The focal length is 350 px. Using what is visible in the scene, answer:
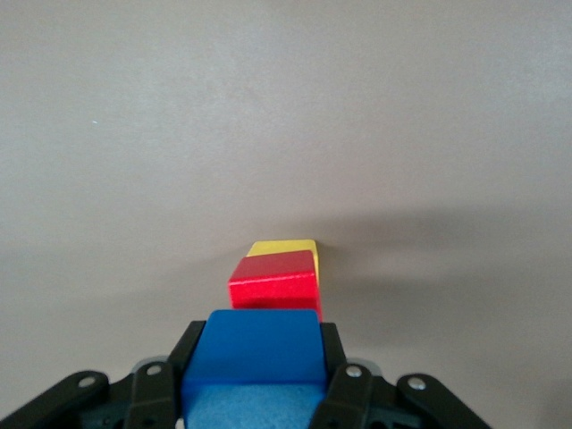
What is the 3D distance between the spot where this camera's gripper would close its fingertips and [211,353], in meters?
0.040

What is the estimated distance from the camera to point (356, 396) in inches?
4.00

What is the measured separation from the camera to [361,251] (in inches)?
11.14

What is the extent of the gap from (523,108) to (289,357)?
25.9 centimetres

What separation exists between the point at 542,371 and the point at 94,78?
17.42 inches

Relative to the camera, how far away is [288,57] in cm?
26.2

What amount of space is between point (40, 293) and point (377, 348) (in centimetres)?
29.9

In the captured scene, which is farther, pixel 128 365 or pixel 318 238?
pixel 128 365

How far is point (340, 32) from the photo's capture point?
0.845 ft

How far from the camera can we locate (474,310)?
0.940 ft

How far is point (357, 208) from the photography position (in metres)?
0.278

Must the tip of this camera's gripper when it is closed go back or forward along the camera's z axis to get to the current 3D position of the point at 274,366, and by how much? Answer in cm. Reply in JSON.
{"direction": "back", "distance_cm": 4.2}

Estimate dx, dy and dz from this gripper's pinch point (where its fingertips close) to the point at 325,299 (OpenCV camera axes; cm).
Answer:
(4.2, 1.1, 12.7)

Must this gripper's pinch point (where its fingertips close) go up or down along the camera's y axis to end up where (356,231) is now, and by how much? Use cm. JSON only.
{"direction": "up", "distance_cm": 4.7}

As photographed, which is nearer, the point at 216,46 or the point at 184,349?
the point at 184,349

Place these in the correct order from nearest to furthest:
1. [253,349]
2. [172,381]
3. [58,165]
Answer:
[172,381] < [253,349] < [58,165]

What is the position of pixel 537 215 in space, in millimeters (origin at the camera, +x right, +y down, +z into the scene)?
(198, 0, 272)

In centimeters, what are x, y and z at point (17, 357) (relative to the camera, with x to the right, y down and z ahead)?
(-24.8, 12.9, 31.4)

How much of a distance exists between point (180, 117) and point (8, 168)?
0.504ft

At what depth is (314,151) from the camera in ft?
0.893

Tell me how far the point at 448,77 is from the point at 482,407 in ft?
0.918

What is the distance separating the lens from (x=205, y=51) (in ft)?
0.866

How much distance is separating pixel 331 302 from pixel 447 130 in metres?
0.166

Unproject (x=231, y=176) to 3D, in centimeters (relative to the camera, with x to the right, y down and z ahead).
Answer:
(-4.5, -3.2, 27.8)

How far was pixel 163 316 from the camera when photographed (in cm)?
30.1

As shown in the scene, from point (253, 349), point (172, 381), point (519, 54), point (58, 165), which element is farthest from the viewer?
point (58, 165)

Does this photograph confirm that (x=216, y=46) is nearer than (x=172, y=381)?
No
